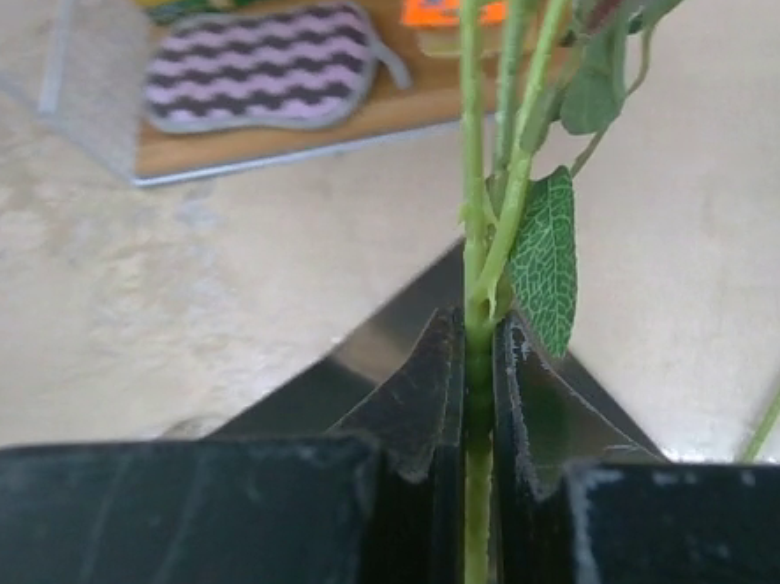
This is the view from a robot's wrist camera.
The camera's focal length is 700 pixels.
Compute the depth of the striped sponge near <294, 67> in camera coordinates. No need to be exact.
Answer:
42 centimeters
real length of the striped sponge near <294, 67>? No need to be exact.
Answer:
16 centimeters
